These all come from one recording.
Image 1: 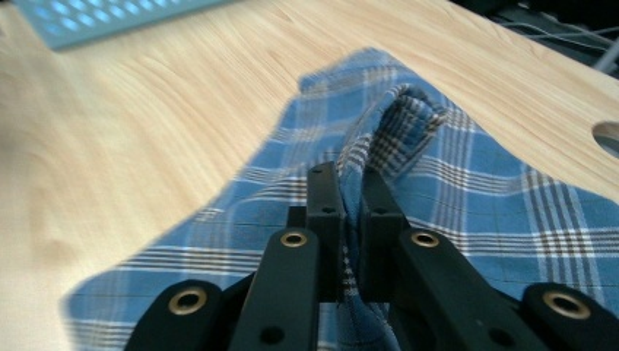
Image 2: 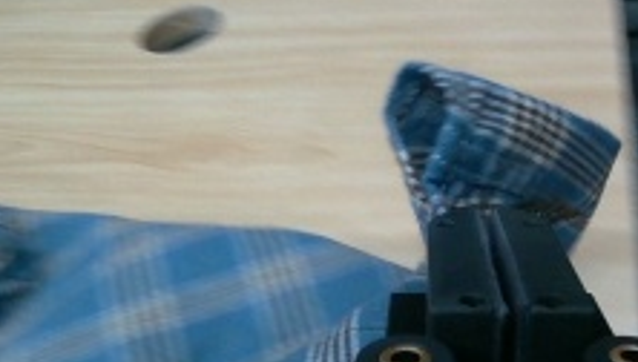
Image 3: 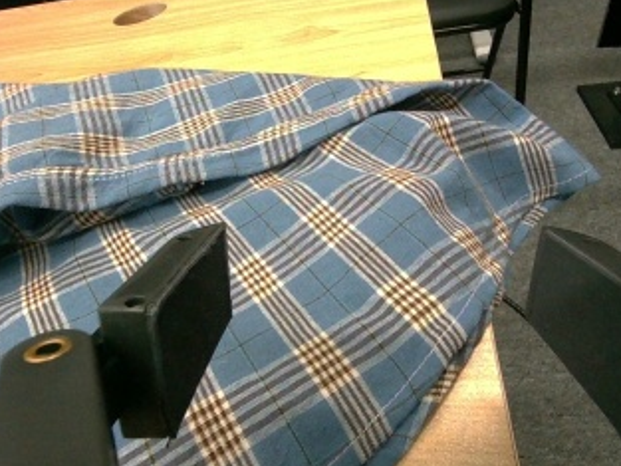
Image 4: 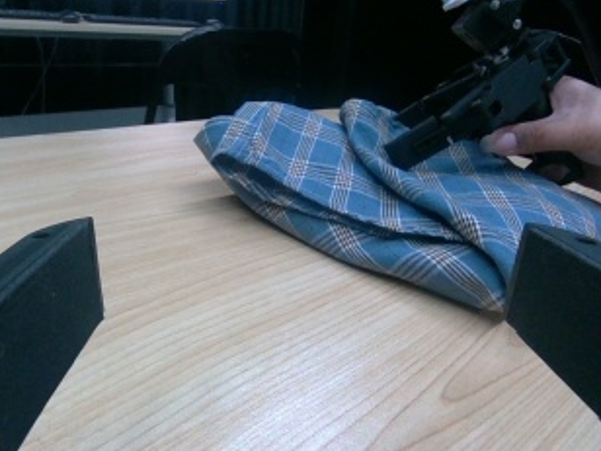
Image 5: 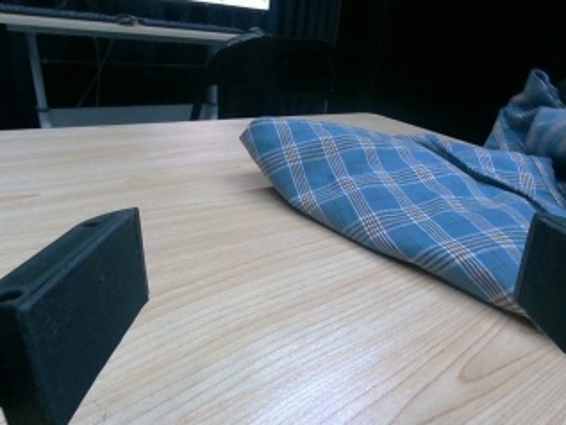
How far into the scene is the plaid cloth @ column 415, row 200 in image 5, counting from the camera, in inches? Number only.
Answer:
10.7
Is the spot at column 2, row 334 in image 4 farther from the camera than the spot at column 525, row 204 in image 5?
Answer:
No.
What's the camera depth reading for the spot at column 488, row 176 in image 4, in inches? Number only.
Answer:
12.4
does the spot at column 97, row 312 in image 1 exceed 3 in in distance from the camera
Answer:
Yes.
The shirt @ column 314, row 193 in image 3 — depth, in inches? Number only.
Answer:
6.8
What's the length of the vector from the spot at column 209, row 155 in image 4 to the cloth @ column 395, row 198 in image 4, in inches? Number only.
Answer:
5.4
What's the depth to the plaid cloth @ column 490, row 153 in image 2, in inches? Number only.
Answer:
6.2
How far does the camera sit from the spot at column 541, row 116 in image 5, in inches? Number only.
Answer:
16.2
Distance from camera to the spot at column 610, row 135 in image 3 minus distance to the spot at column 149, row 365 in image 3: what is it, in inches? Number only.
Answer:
39.4
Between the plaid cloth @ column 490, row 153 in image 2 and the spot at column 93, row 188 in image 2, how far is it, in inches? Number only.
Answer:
8.4
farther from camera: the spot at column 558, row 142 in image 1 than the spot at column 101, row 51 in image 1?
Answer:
No.
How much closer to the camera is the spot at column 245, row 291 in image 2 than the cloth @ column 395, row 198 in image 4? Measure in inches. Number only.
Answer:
2.8
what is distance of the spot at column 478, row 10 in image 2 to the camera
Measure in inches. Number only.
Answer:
13.5
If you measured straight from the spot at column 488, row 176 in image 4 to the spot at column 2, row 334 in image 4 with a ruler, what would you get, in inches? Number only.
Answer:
12.4
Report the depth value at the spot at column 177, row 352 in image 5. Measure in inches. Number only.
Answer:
6.8
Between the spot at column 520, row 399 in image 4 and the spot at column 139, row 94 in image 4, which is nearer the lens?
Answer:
spot at column 520, row 399 in image 4
